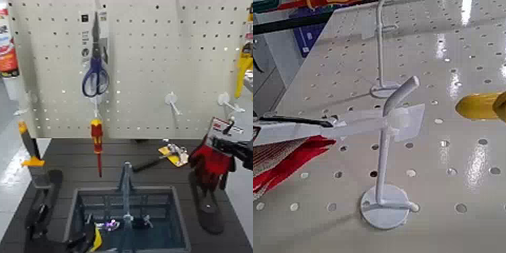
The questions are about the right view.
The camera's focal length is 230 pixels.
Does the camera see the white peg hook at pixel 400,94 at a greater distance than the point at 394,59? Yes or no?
no
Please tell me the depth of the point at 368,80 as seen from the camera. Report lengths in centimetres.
29 cm
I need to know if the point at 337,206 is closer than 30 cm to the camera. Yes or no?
yes
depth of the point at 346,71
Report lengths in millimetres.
315 mm
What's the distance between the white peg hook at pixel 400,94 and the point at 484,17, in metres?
0.38 m
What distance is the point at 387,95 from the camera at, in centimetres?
26 cm
